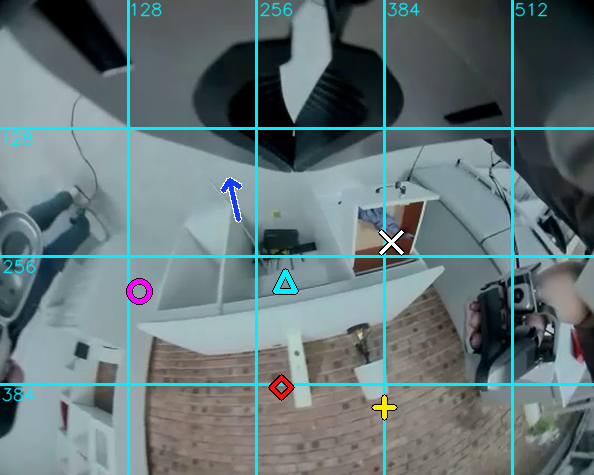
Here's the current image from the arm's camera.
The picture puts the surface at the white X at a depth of 0.784 m.
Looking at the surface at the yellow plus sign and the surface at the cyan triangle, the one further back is the surface at the cyan triangle.
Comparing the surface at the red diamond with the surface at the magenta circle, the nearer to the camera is the surface at the red diamond.
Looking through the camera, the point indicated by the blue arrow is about 0.927 m away.
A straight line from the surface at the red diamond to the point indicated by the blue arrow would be 1.226 m long.
